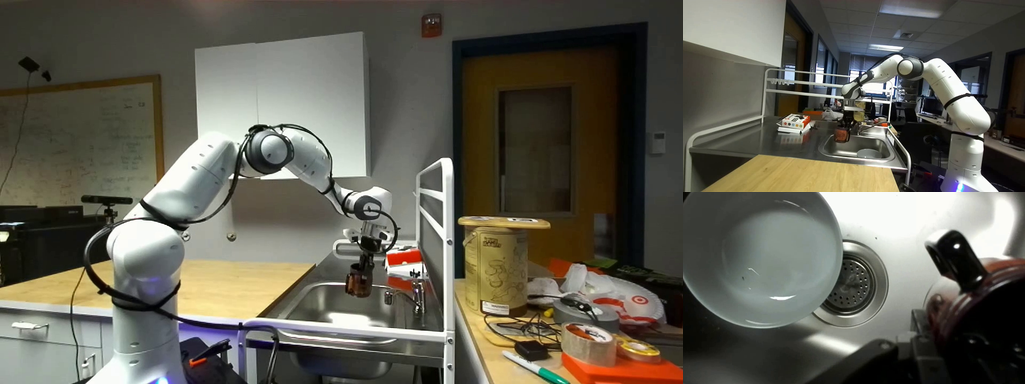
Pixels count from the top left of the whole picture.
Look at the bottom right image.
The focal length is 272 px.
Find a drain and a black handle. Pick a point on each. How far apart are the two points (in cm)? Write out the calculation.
Drain: at (855, 288), depth ≈ 37.7 cm
Black handle: at (960, 260), depth ≈ 13.5 cm
Difference in the image plane ≈ 7.1 cm
Depth difference = 37.7 - 13.5 = 24.2 cm
Distance = sqrt(difference in the image plane^2 + depth difference^2) = sqrt(7.1^2 + 24.2^2) = 25.2 cm
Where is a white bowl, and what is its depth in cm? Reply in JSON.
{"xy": [759, 249], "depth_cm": 35.7}
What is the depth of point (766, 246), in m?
0.358
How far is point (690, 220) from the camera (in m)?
0.302
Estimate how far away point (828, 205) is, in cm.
30.2
